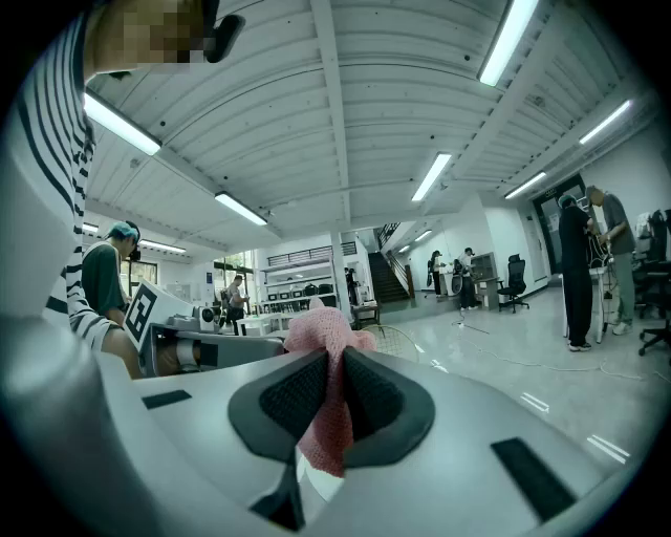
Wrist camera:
Is the spot at (286, 296) less than 500 centimetres away from where the picture was taken? Yes or no? Yes.
hey which is further back, the spot at (341, 367) or the spot at (345, 222) The spot at (345, 222).
How far off is the spot at (341, 367) from the spot at (317, 291)? Report lengths in cm. Round it. Spell it out. Three hundred forty-seven centimetres.
What depth would a depth sensor at the camera report for the spot at (398, 186)? Report lengths in cm. Round it. Spell it out. Two hundred sixty-nine centimetres.
